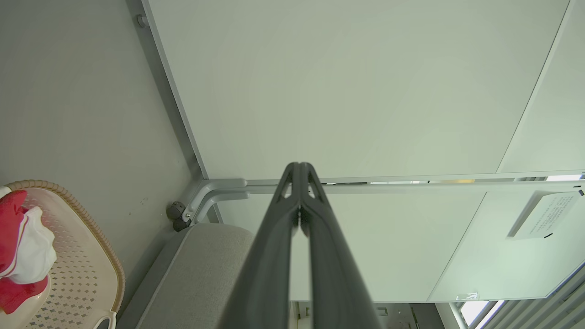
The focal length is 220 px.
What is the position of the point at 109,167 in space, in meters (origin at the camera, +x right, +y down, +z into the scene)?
(-0.465, 0.026, 0.551)

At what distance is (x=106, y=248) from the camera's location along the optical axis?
1.257ft

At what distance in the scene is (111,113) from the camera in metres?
0.560

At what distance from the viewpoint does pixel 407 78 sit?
2.171 ft

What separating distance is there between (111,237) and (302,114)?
0.634 meters

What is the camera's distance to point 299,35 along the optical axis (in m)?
0.615

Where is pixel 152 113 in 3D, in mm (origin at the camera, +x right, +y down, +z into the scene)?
(-455, -144, 714)

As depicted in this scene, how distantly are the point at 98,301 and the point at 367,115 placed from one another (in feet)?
2.639

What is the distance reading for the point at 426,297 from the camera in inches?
53.46

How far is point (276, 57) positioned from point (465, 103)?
1.975 ft

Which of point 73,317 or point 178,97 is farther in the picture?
point 178,97

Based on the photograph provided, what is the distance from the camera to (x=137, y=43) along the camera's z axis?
0.651 m

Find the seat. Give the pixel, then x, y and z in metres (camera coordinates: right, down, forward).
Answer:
[200,273], at (-0.244, 0.307, 0.580)

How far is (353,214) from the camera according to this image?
3.266ft

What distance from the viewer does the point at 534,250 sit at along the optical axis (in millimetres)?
1065

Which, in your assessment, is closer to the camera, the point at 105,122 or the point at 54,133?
the point at 54,133

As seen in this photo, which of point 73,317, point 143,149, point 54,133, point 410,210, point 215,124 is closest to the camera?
point 73,317

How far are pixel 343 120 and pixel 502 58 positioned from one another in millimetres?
473

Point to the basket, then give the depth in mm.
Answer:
(87, 256), 384 mm
